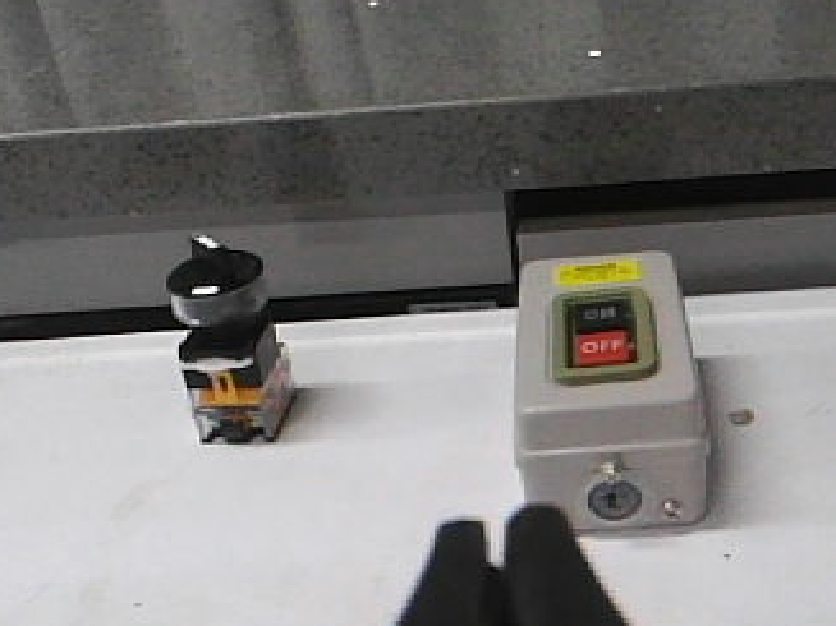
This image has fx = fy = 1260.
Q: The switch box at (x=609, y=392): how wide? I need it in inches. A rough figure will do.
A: 2
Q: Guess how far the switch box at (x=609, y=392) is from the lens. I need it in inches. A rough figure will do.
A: 15
